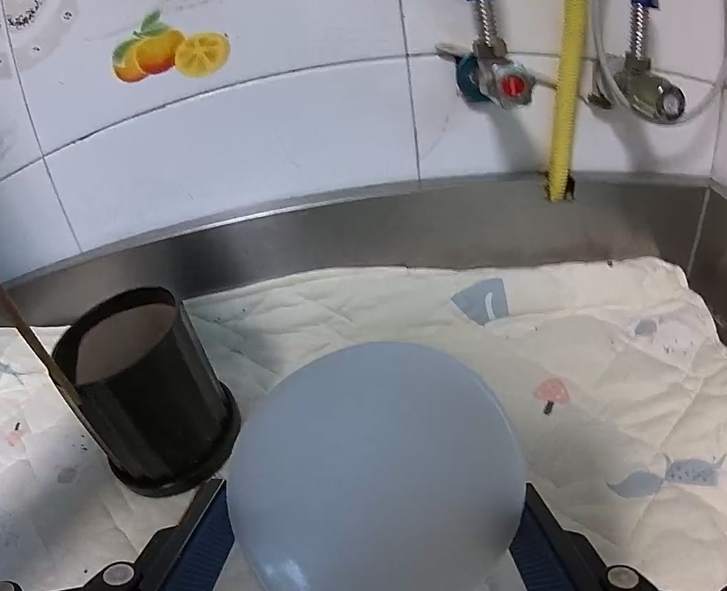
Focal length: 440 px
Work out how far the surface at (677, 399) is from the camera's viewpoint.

25.5 centimeters

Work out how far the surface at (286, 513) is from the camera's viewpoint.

10.0 centimeters

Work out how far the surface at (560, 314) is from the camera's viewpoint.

35.0 centimeters

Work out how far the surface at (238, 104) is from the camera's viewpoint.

32.0 centimeters

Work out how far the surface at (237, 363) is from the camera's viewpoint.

36.8 centimeters

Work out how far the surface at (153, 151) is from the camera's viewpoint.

33.3 centimeters

